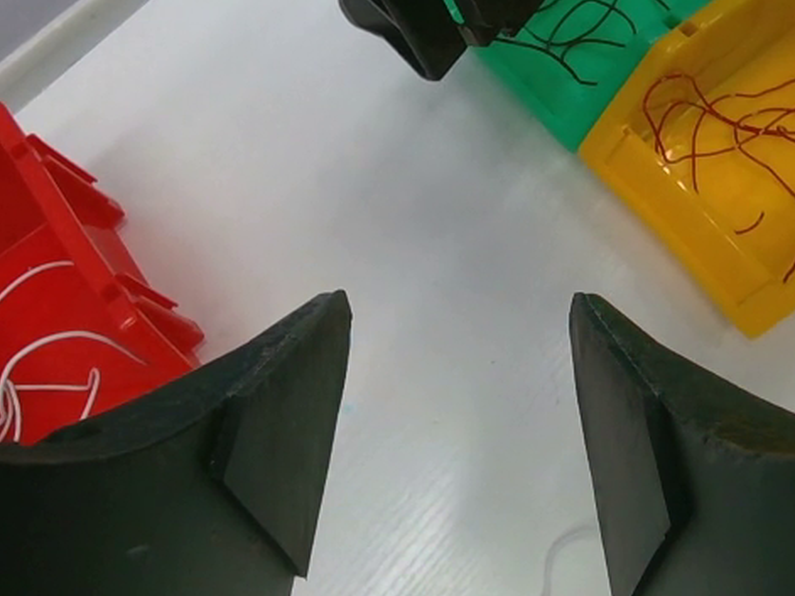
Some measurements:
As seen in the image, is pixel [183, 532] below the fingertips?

Yes

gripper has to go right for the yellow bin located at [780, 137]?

Yes

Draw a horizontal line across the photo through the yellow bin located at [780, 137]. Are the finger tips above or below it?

Below

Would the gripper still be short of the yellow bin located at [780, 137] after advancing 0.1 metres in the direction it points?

Yes

